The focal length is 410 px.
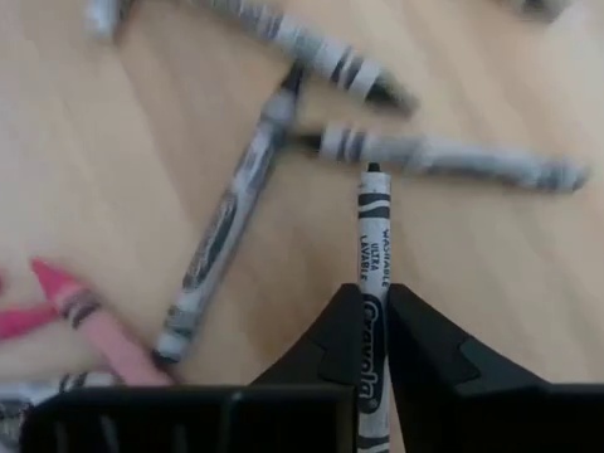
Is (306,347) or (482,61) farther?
(482,61)

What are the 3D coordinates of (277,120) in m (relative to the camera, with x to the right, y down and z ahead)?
(-0.007, -0.032, 0.123)

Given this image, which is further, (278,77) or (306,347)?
(278,77)

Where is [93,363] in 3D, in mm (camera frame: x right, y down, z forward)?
(-57, 38, 118)

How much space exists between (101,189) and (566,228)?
144mm

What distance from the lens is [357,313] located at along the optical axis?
0.279 feet

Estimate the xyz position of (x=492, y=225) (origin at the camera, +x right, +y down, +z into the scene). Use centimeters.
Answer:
(6.0, 0.0, 12.3)

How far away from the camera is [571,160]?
0.410ft

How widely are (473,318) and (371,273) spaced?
0.149ft

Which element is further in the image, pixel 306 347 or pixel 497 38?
pixel 497 38

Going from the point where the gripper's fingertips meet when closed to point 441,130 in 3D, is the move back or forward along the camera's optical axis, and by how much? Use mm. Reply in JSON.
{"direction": "forward", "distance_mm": 19}

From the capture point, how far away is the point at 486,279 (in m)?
0.121

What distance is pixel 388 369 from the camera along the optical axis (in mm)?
96

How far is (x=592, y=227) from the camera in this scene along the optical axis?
12.2cm

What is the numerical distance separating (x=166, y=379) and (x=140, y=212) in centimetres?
4.9

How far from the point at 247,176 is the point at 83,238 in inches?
2.02

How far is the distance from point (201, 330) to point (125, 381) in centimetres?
2.4

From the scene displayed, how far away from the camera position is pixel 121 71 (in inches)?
5.13

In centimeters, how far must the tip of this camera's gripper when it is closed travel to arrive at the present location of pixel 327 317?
2.9

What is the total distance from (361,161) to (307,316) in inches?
1.96

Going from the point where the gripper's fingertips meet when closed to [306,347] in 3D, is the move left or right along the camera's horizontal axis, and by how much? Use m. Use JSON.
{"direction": "left", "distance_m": 0.020}

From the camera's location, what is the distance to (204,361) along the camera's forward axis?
0.120 meters

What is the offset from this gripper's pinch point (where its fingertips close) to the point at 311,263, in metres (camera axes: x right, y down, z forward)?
(-0.018, -0.008, 0.015)

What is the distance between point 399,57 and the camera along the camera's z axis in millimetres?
130

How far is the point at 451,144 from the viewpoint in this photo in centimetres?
12.6
